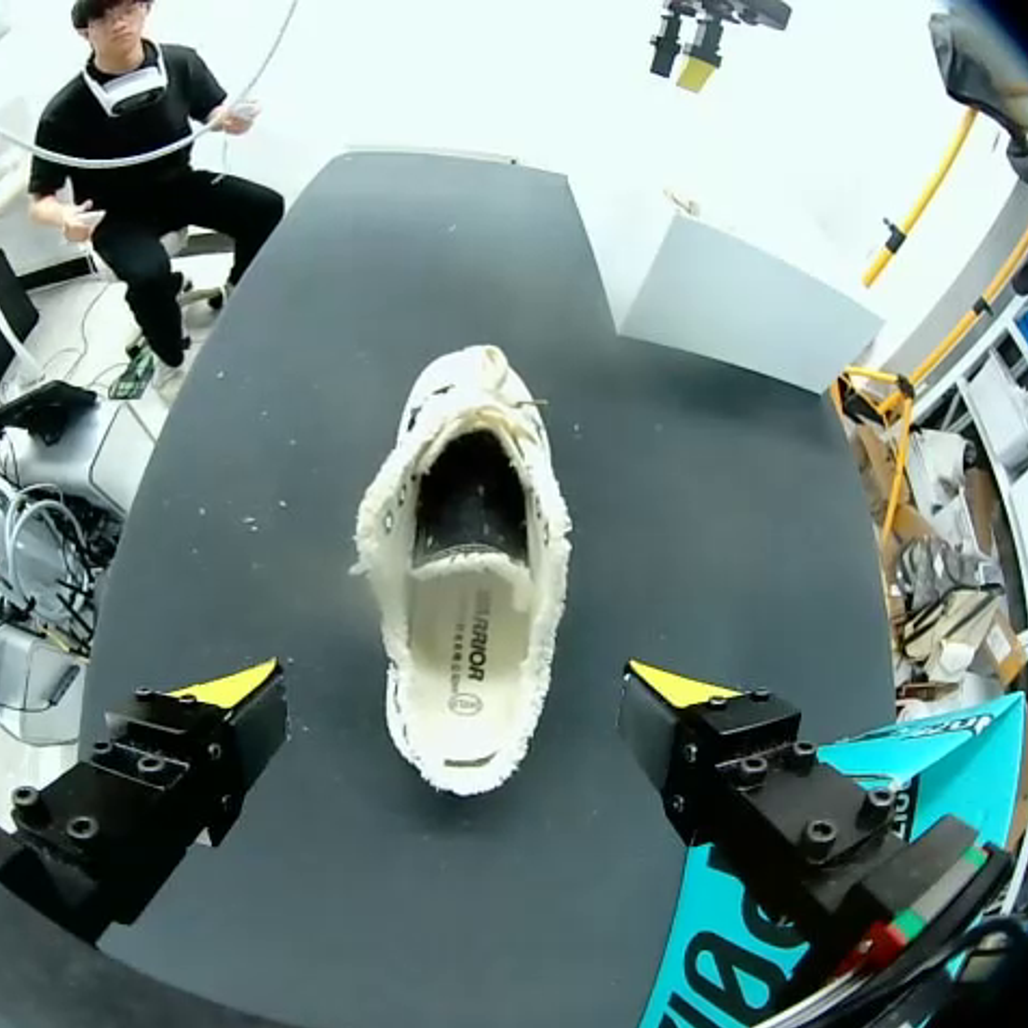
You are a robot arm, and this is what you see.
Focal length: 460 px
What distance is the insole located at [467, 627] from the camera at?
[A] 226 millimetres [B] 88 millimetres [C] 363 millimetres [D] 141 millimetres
[A]
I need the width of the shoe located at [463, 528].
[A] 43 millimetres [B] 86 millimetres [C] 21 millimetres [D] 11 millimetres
[B]
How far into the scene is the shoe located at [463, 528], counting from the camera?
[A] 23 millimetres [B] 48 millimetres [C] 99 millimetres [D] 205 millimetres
[D]
